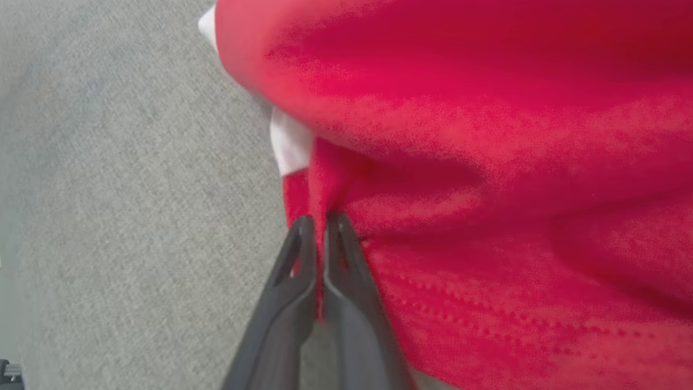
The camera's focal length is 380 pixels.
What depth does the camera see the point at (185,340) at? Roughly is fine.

~0.10m

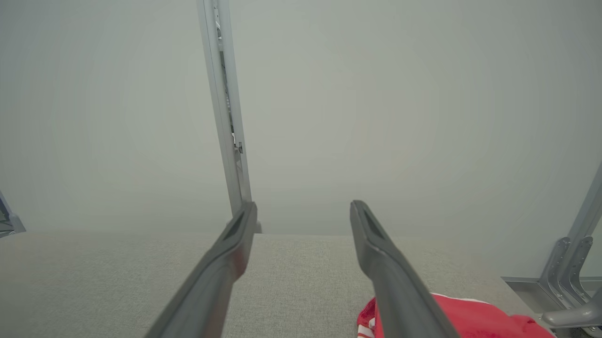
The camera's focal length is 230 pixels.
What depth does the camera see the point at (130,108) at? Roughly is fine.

~0.69m

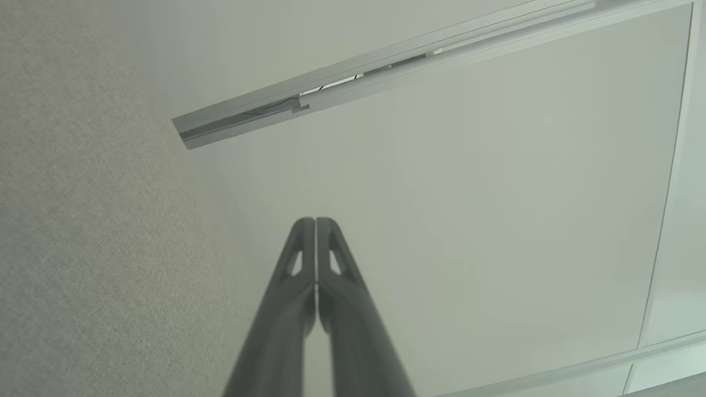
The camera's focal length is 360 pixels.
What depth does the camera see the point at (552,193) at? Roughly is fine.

~0.88m

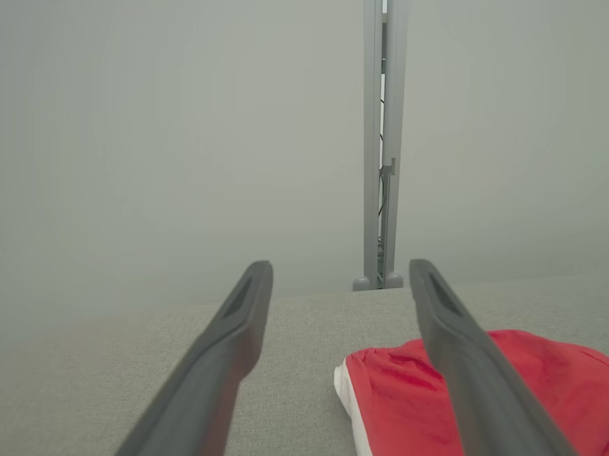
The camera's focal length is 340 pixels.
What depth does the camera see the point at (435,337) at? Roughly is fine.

~0.08m

